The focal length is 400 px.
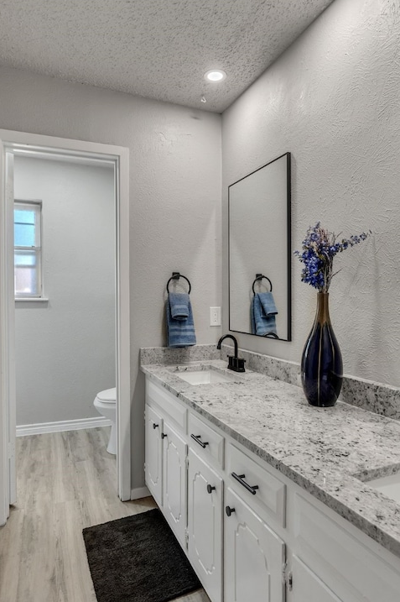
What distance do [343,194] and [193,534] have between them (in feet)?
5.22

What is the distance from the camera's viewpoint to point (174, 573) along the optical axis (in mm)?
1784

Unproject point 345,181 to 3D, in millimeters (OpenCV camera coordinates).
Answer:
(608, -496, 1683)

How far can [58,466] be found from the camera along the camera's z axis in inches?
117

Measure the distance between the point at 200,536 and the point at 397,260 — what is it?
133cm

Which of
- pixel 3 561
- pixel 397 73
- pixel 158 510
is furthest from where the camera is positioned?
pixel 158 510

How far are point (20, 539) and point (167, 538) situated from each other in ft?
2.57

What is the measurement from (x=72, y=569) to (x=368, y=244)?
1.98m

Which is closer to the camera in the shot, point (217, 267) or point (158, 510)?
point (158, 510)

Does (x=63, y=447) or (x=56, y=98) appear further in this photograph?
(x=63, y=447)

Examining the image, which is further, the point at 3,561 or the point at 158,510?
the point at 158,510

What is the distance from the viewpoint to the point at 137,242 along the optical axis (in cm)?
255

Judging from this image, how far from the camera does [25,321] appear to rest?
11.9 feet

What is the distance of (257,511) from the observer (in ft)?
3.82

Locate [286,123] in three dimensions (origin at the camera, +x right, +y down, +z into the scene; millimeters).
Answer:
(447, -915, 2096)

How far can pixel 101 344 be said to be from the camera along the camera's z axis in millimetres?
3909

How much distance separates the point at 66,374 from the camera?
3.77 meters

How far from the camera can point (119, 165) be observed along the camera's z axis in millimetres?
2506

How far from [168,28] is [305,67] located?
0.68 meters

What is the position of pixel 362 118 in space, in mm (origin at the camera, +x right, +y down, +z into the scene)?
(641, -713, 1594)

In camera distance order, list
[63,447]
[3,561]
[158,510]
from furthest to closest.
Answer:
1. [63,447]
2. [158,510]
3. [3,561]

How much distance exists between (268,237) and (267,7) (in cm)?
103

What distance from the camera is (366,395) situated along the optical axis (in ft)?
4.92
